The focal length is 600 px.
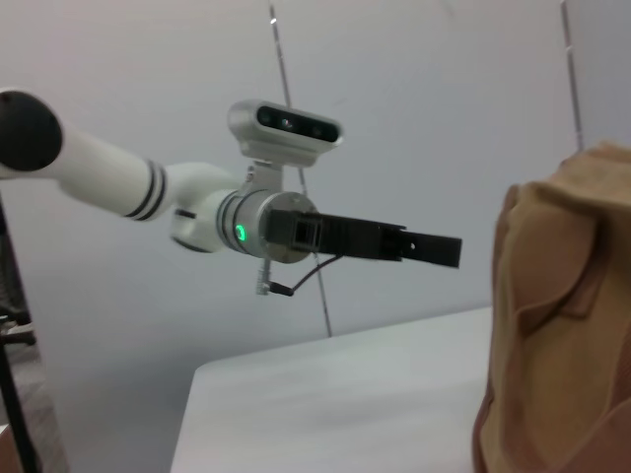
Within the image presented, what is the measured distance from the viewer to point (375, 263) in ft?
2.758

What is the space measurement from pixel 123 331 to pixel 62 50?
0.372 m

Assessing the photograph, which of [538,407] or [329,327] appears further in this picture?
[329,327]

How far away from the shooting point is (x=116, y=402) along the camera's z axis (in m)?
0.822

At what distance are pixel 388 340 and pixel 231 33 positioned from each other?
0.453m

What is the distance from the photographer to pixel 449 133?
0.831 meters

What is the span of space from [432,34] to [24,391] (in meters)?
2.465

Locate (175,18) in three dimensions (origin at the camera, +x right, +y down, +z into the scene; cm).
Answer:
(-18.9, -28.3, 77.4)

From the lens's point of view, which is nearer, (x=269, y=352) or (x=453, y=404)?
(x=453, y=404)

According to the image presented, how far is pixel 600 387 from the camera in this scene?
326mm

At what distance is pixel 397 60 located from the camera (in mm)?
812

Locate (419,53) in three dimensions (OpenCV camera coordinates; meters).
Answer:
(0.132, -0.251, 0.815)

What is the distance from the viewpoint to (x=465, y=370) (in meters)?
0.658

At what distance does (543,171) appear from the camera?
0.852m

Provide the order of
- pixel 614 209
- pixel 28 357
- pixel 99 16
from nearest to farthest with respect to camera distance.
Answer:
1. pixel 614 209
2. pixel 99 16
3. pixel 28 357

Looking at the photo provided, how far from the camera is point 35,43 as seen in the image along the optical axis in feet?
2.486

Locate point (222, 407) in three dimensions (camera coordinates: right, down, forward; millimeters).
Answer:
(-111, 188, 665)

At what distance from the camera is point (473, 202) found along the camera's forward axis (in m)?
0.846

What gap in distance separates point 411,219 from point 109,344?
1.464ft

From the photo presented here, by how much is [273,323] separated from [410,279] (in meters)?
0.204

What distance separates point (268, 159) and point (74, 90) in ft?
1.240

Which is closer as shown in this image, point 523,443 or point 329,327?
point 523,443

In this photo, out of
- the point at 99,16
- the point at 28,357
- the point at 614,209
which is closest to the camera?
the point at 614,209
